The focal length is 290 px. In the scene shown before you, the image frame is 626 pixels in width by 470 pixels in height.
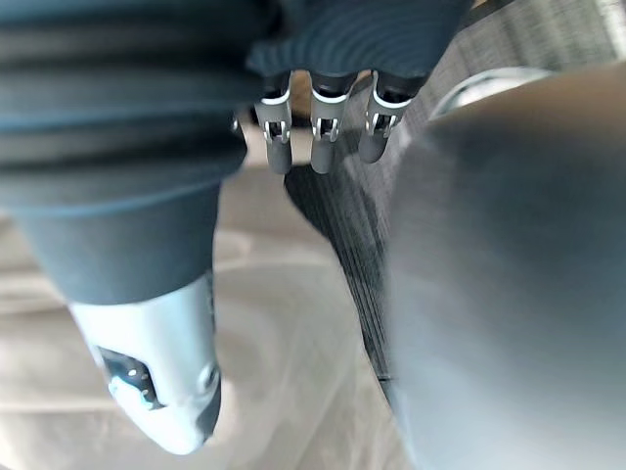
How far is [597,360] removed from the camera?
11.4 centimetres

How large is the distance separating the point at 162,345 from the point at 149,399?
0.029 metres

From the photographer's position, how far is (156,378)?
97 millimetres

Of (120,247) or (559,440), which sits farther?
(559,440)

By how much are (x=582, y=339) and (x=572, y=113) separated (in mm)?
114

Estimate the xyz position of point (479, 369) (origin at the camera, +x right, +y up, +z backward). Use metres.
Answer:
(0.089, -0.063, -0.151)

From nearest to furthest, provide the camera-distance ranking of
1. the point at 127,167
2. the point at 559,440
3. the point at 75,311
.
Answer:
the point at 127,167 < the point at 75,311 < the point at 559,440

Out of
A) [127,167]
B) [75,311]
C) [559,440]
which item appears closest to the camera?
[127,167]

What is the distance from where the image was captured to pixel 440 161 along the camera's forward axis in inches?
8.22

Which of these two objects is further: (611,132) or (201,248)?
(611,132)

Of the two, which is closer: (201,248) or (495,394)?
(201,248)

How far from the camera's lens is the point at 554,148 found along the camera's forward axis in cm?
15.1

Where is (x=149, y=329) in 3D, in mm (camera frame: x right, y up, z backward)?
(-45, -24, -85)

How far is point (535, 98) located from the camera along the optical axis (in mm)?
170

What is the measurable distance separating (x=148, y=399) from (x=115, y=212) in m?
0.074

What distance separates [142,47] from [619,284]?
0.559ft

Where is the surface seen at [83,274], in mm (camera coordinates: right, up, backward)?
(-53, -7, -70)

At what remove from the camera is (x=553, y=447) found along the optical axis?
119 millimetres

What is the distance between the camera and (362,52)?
0.066 m

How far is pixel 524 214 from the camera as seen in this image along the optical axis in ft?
0.499

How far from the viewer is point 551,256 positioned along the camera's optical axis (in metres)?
0.137

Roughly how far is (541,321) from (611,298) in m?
0.027

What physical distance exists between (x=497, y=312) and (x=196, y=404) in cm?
14.5
